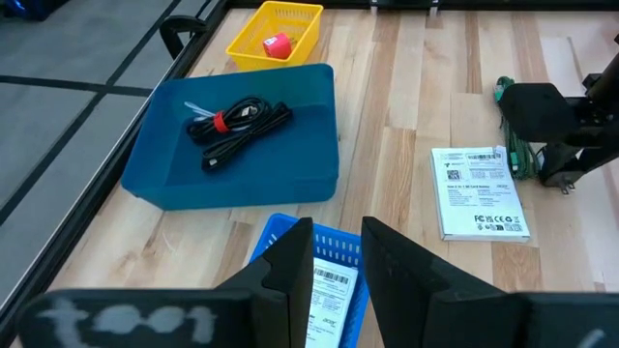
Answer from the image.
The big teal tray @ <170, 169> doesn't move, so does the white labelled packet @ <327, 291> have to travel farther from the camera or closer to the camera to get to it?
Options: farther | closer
farther
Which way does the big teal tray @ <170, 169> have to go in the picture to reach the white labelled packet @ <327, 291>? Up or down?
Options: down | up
down
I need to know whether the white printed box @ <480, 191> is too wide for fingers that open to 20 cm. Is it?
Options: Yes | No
No
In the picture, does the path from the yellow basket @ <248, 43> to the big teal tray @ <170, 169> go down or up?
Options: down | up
down
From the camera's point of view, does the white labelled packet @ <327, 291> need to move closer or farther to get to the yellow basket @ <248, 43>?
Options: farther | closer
farther
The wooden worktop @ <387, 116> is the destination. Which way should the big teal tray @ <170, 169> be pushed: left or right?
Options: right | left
right
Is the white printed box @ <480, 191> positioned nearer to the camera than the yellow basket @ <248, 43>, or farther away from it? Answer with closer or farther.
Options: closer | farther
closer
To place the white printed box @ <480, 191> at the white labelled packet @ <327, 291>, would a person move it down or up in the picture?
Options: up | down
down
